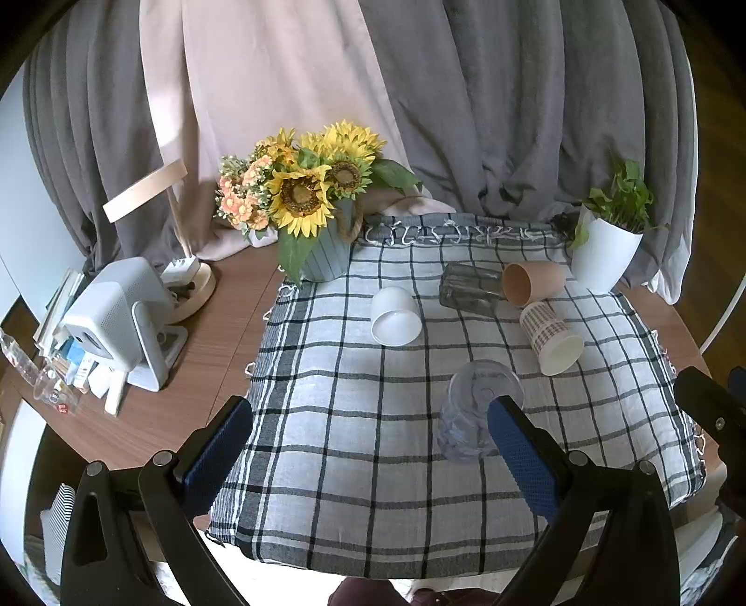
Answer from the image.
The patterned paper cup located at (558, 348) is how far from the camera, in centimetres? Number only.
30.6
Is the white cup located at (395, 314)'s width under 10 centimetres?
yes
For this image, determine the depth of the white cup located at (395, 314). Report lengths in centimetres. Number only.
36.5
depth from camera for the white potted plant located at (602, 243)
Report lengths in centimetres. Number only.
36.9
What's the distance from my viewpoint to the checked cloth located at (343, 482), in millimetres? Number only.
272
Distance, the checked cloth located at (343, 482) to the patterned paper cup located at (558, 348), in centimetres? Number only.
30.4
